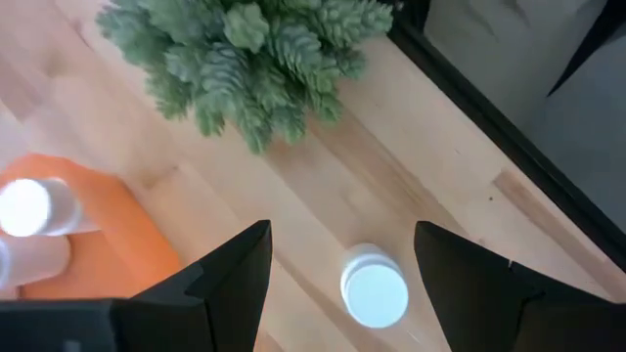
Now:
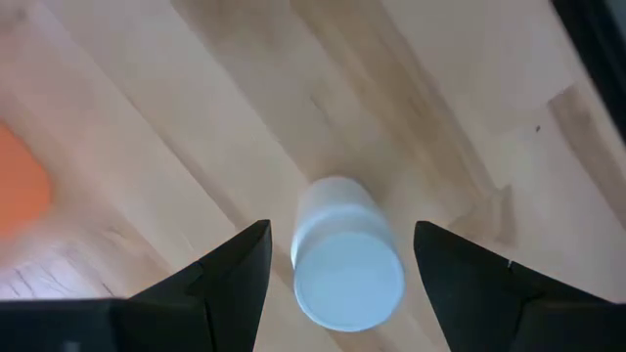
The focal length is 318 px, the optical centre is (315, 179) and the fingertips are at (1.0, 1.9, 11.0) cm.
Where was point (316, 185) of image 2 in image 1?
[350, 249]
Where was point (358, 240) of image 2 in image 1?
[379, 270]
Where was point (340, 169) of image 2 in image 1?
[365, 238]
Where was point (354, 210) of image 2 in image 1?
[375, 257]
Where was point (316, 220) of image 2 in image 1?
[353, 265]
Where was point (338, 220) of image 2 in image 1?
[366, 262]
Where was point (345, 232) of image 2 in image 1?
[371, 266]
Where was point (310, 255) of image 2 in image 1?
[352, 284]
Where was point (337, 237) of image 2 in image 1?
[367, 270]
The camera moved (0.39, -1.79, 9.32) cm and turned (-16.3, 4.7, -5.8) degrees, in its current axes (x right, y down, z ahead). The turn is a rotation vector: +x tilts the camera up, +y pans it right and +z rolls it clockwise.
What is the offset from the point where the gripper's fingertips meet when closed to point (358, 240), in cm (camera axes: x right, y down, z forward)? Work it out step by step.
Match in image 1: (379, 270)
Lens distortion: small
Without the rotation = (379, 270) rotated by (16.3, -4.7, 5.8) degrees = (346, 181)
Parallax in y = 181 − 240 = -59 px
Pixels from centre = 181 − 179 = 2 px
Depth = (focal length × move down − pixels from centre × move ahead) / parallax = (318 × (-1.79) − 2 × 9.32) / (-59) = (-569.22 − 18.64) / (-59) = -587.86 / (-59) = 10.0 cm
Right of the camera = (x − centre x) × depth / focal length = (358 − 315) × 10.0 / 318 = 1.4 cm
Down from the camera = (y − centre y) × depth / focal length = (240 − 179) × 10.0 / 318 = 1.9 cm
From the fingertips = (right, down, depth) − fingertips = (1.4, 1.9, 10.0) − (1.0, 1.9, 11.0) = (0.4, 0.0, -1.0) cm
Between the fingers? yes
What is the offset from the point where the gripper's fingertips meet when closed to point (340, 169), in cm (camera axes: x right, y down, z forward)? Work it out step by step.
Match in image 1: (365, 238)
Lens distortion: small
Without the rotation = (365, 238) rotated by (16.3, -4.7, 5.8) degrees = (336, 150)
Parallax in y = 150 − 169 = -19 px
Pixels from centre = 150 − 179 = -29 px
Depth = (focal length × move down − pixels from centre × move ahead) / parallax = (318 × (-1.79) − (-29) × 9.32) / (-19) = (-569.22 − (-270.28)) / (-19) = -298.94 / (-19) = 15.7 cm
Right of the camera = (x − centre x) × depth / focal length = (340 − 315) × 15.7 / 318 = 1.2 cm
Down from the camera = (y − centre y) × depth / focal length = (169 − 179) × 15.7 / 318 = -0.5 cm
From the fingertips = (right, down, depth) − fingertips = (1.2, -0.5, 15.7) − (1.0, 1.9, 11.0) = (0.2, -2.4, 4.7) cm
Between the fingers? no
